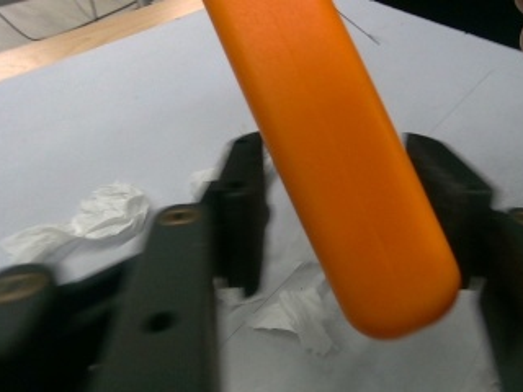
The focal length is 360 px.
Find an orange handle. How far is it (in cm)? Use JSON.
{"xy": [348, 177], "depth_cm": 7.2}
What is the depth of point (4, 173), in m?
0.222
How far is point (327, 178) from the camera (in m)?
0.072
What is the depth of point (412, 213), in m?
0.071
